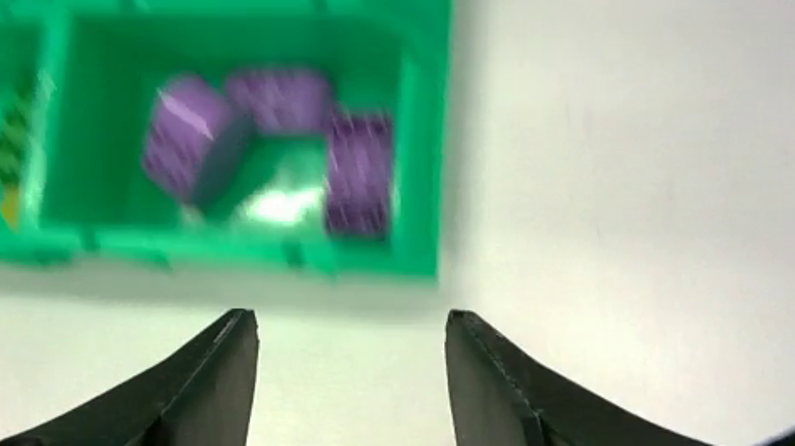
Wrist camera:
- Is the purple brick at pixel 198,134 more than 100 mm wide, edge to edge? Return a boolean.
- false
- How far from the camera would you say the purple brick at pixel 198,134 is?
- 304 mm
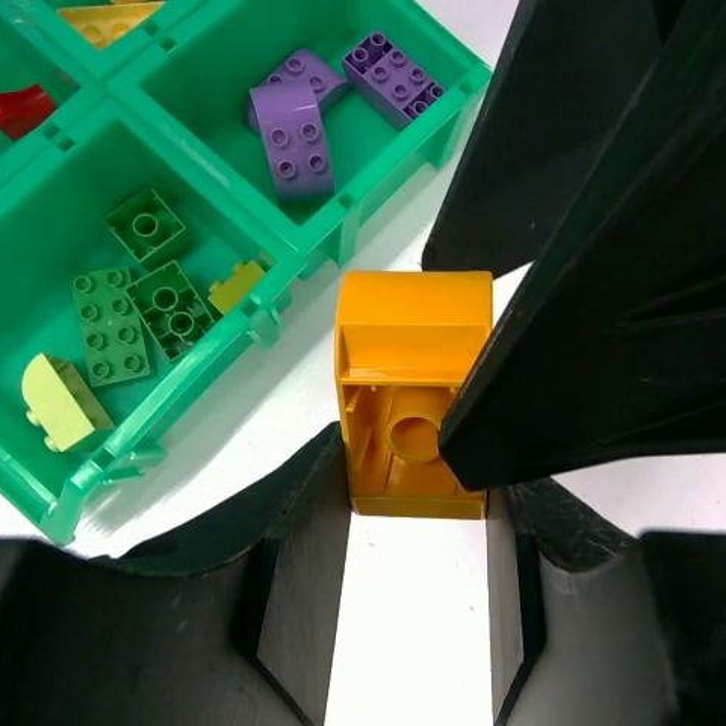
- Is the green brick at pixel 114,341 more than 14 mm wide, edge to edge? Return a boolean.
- true
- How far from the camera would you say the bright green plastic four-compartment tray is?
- 265 mm
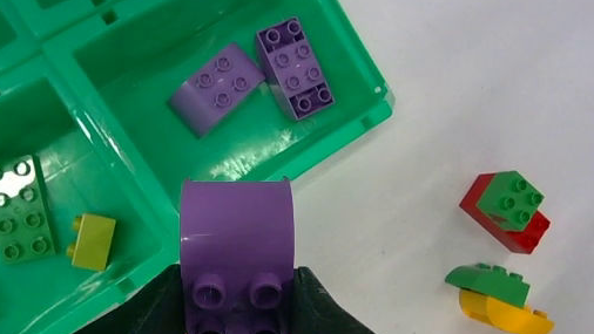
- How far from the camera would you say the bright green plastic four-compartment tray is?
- 234 mm
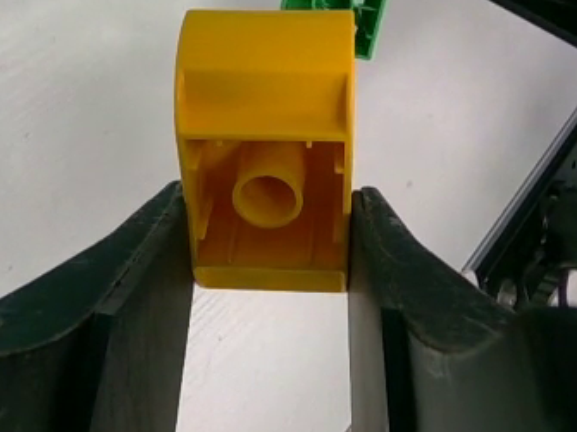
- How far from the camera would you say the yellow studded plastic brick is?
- 117 mm
